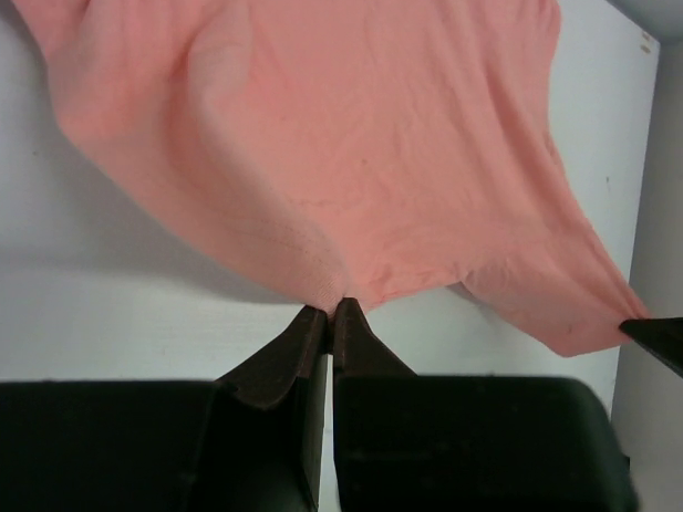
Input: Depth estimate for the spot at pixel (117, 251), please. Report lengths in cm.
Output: The spot at pixel (117, 251) sits about 32.2cm away.
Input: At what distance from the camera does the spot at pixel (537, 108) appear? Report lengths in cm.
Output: The camera is 49.7cm from the spot at pixel (537, 108).
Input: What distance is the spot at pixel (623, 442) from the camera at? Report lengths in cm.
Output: It's about 74.0cm away.
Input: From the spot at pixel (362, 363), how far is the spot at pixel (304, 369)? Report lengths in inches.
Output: Looks like 0.5in.
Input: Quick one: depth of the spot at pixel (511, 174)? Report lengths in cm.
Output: The camera is 44.8cm from the spot at pixel (511, 174).
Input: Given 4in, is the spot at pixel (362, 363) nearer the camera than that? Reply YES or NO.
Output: YES
